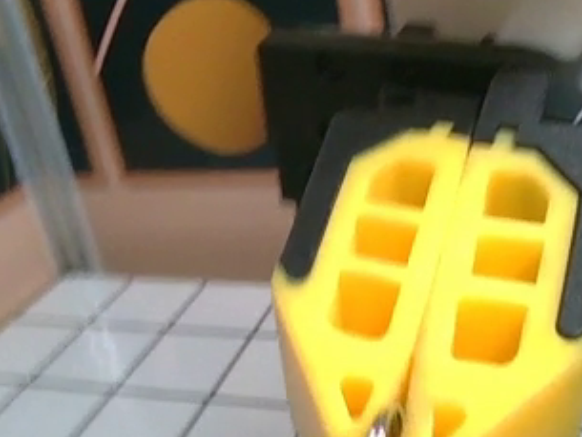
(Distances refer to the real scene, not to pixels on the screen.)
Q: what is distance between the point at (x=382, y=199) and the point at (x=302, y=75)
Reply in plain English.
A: That's roughly 1.6 inches.
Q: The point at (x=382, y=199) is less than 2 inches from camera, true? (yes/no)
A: no
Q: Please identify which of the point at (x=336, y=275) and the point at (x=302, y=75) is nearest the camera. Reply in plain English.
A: The point at (x=336, y=275) sits closer.
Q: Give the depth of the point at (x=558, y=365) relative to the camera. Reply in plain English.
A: It's 4.1 inches away.
